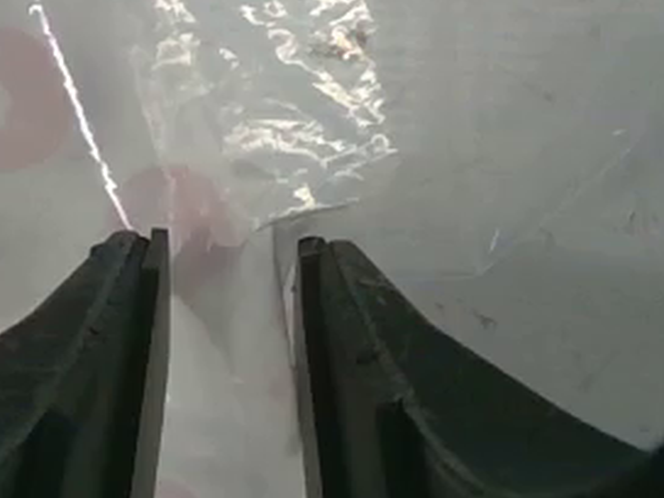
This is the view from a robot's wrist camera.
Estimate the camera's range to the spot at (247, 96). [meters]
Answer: 0.192
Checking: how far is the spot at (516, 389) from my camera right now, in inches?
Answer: 3.7
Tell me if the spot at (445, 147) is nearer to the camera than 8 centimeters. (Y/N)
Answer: N.
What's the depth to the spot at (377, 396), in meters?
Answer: 0.091
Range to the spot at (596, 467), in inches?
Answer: 2.8
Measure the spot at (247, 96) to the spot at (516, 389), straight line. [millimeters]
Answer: 111
